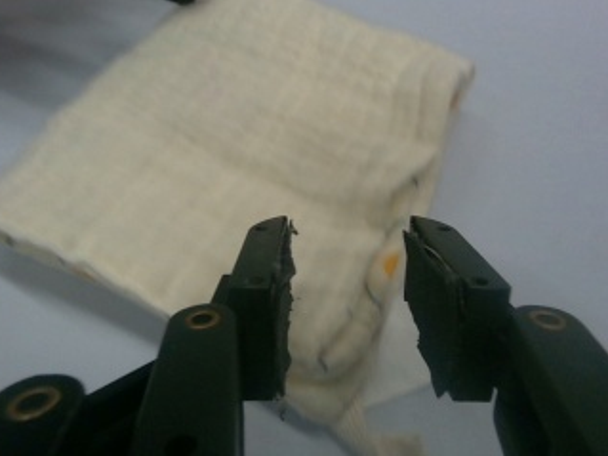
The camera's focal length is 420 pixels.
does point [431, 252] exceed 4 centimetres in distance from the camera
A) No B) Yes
B) Yes
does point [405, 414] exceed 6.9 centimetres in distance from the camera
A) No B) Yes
B) Yes
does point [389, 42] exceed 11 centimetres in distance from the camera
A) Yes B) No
A) Yes
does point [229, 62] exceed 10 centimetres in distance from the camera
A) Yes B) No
A) Yes
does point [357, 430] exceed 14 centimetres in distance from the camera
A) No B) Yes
A) No
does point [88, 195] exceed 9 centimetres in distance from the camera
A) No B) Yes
B) Yes
